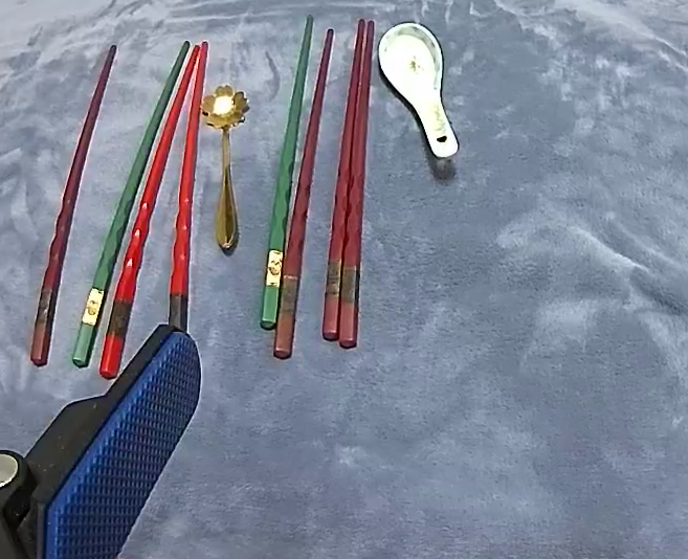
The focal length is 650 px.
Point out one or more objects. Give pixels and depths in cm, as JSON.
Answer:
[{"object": "white ceramic spoon", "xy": [420, 80], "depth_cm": 37.7}]

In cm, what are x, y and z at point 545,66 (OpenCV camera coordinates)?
(12.6, -13.4, 38.0)

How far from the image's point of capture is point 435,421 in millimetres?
264

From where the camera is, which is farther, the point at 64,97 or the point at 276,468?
the point at 64,97

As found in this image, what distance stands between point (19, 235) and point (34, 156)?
0.060 metres

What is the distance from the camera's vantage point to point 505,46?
393mm

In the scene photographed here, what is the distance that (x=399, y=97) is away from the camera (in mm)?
377

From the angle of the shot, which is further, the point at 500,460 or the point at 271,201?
the point at 271,201

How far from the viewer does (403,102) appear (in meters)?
0.376

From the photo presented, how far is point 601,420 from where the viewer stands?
254mm

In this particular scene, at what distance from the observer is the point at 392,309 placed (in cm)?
29.8

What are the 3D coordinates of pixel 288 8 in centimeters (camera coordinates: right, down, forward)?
(-4.5, -19.1, 43.7)

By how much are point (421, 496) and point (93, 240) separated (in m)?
0.212

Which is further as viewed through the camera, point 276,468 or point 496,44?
point 496,44

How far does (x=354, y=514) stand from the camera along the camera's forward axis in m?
0.245

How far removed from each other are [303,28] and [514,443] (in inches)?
12.13

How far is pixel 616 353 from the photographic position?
0.887 ft

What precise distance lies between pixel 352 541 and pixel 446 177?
19.3 cm
